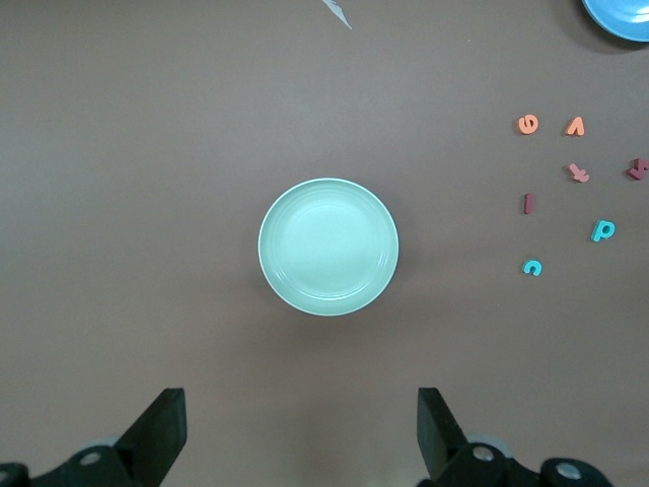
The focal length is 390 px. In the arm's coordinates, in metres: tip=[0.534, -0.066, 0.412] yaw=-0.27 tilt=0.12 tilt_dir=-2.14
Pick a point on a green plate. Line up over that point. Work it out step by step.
Green plate: pixel (328, 233)
Going straight down, the gripper lands at: (331, 232)
Offset right in the picture ≈ -0.005 m
Offset up in the picture ≈ -0.002 m
Picture right, in the arm's axes = (cos(yaw), sin(yaw)) = (cos(-0.27), sin(-0.27)) = (0.964, -0.267)
Picture up, in the arm's axes = (-sin(yaw), cos(yaw)) = (0.267, 0.964)
Move = offset right × picture right + offset up × picture up = -0.005 × (0.964, -0.267) + (-0.002) × (0.267, 0.964) = (-0.005, -0.001) m
Goal = tip + move = (0.534, -0.066) + (-0.005, -0.001) = (0.529, -0.067) m
Distance to move = √((-0.005)² + (-0.001)²) = 0.005 m
Lined up before the move (within 0.02 m)? 0.005 < 0.02, so yes
